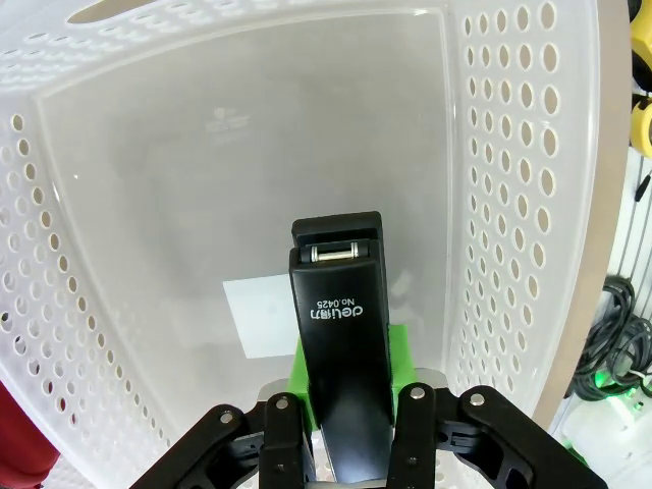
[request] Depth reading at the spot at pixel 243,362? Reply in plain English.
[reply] The estimated depth of the spot at pixel 243,362 from the camera is 195 mm.
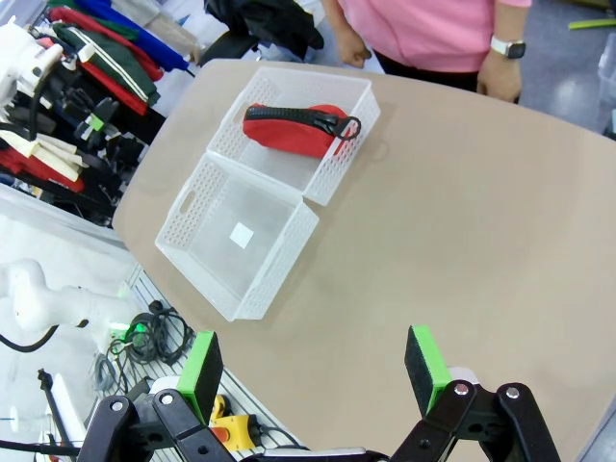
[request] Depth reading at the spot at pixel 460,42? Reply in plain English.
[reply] The estimated depth of the spot at pixel 460,42 from the camera is 516 mm.
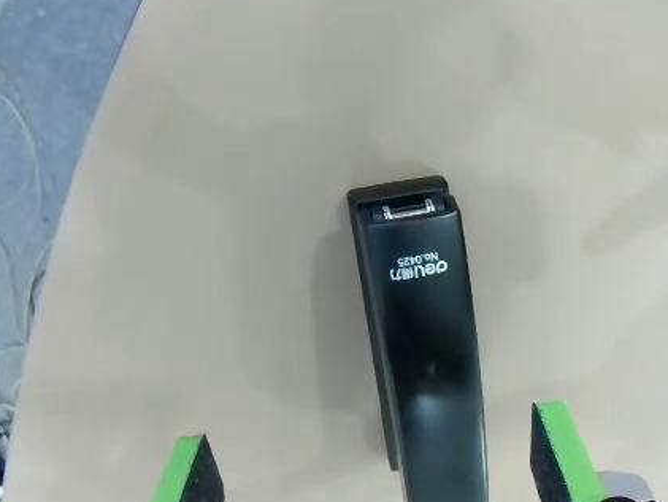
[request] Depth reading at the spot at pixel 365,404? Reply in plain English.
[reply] The estimated depth of the spot at pixel 365,404 from the camera is 220 mm.
